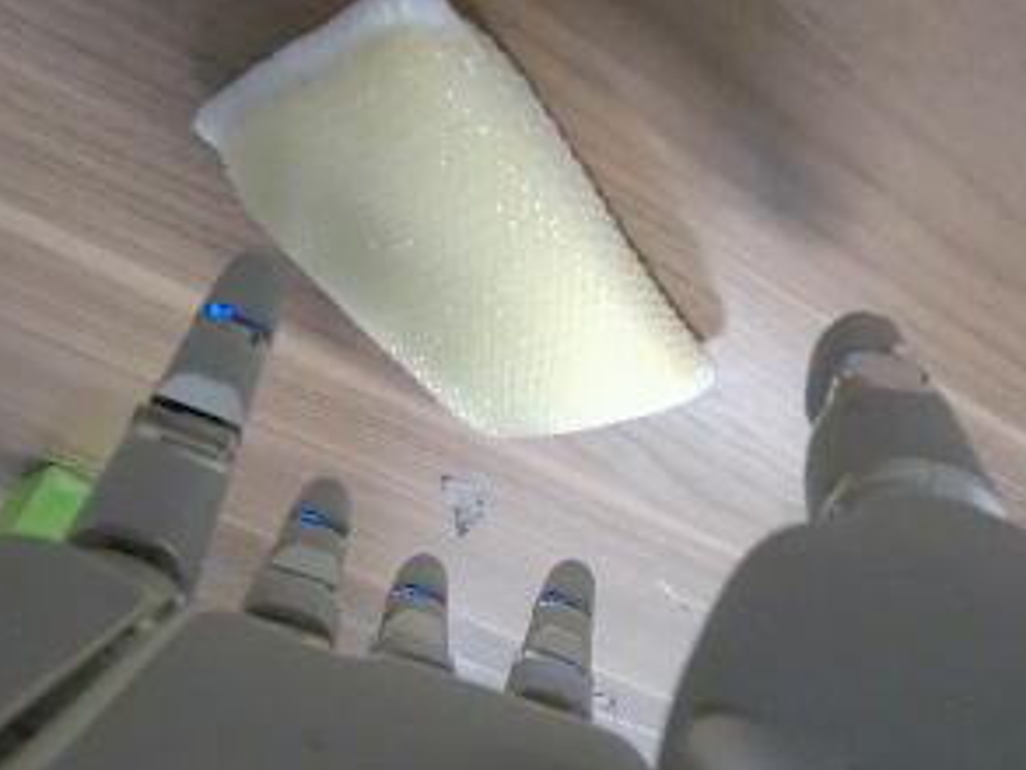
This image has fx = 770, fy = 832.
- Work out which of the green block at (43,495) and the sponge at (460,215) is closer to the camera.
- the sponge
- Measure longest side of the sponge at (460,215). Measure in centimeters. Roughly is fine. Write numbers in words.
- ten centimetres
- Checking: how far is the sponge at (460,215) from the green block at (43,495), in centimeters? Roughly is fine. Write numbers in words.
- thirty-two centimetres
